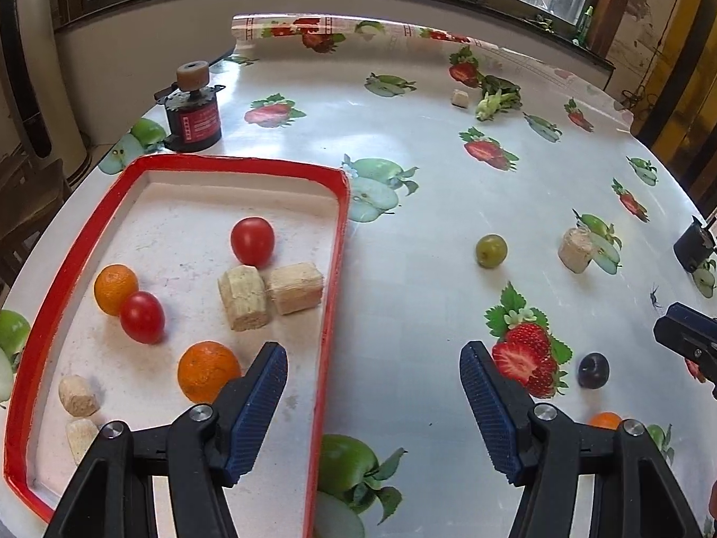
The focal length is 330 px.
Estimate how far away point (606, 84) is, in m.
1.02
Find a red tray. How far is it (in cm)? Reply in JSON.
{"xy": [299, 338], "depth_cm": 19.5}
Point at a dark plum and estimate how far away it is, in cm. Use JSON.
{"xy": [593, 371], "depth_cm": 18.8}
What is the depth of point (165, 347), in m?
0.17
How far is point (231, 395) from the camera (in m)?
0.08
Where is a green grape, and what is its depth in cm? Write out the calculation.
Location: (491, 250)
Edges: (491, 234), (491, 269)
Size in the image = 269 - 234 = 35 px
True size ≈ 2.7 cm
Depth = focal length * true size / size in the image = 330 * 2.7 / 35 = 25.5 cm
